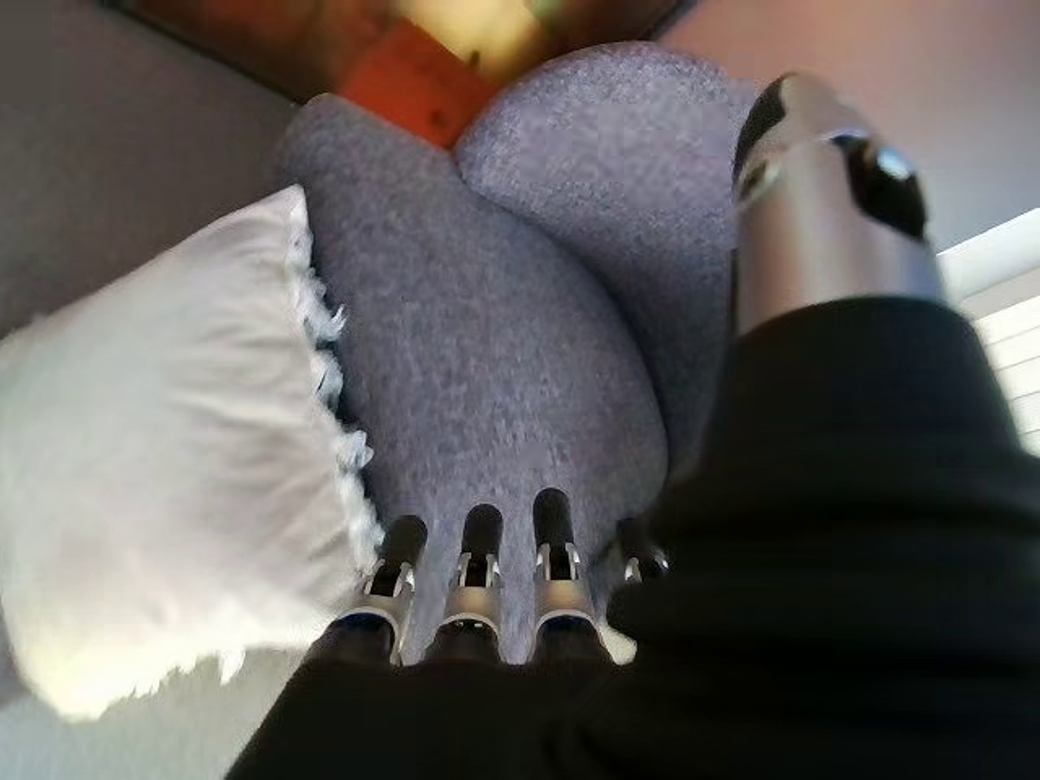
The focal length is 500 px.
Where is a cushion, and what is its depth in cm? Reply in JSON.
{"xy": [186, 515], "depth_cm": 35.7}
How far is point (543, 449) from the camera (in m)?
0.535
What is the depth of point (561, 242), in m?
0.791
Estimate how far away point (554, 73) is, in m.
0.584
